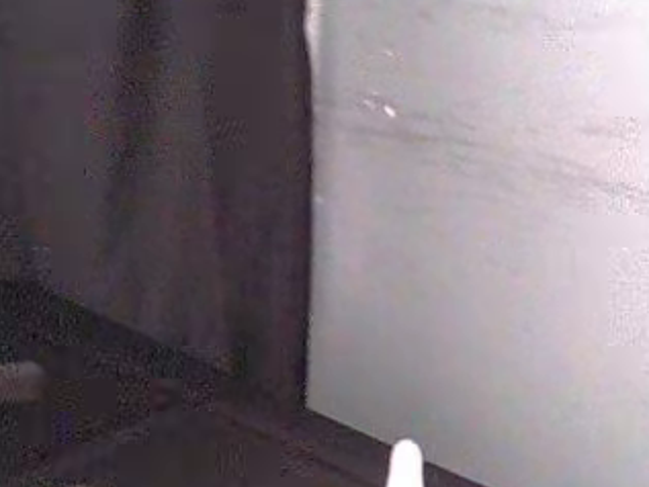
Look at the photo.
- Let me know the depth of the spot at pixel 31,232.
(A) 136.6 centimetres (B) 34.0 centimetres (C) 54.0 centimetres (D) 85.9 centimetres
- (D)
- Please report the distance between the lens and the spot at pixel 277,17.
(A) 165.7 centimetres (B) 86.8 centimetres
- (B)
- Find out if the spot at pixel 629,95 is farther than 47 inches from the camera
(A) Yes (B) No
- (B)
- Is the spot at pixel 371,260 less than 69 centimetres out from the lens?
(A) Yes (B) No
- (B)
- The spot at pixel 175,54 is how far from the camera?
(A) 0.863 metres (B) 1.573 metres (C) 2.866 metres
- (A)
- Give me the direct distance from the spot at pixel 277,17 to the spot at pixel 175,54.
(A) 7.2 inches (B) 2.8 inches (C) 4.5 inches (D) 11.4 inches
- (C)
